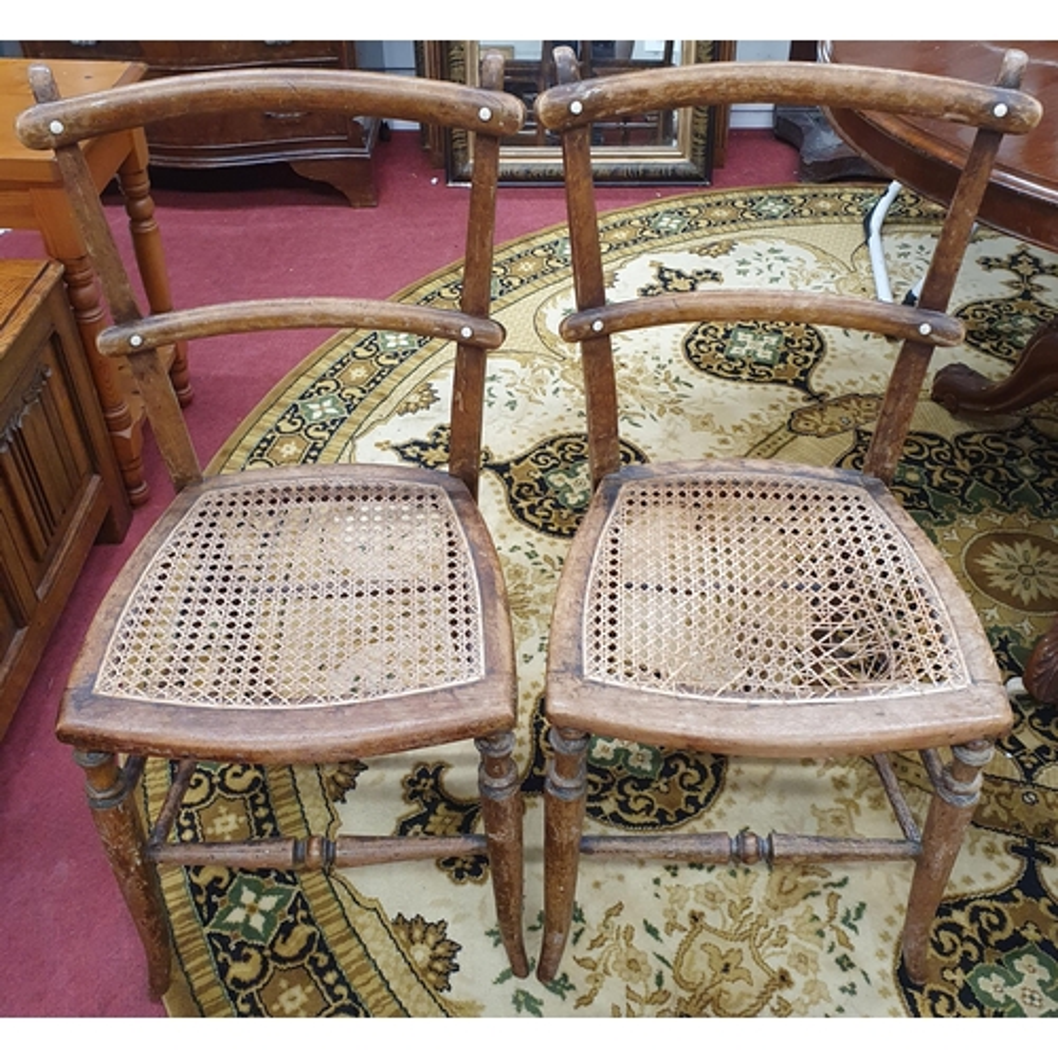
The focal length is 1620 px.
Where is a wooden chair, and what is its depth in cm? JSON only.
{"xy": [299, 544], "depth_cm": 150.1}
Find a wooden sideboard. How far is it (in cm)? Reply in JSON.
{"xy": [252, 130], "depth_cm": 279.2}
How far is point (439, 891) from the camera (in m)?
1.64
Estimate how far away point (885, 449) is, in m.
1.55
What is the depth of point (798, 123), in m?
3.08
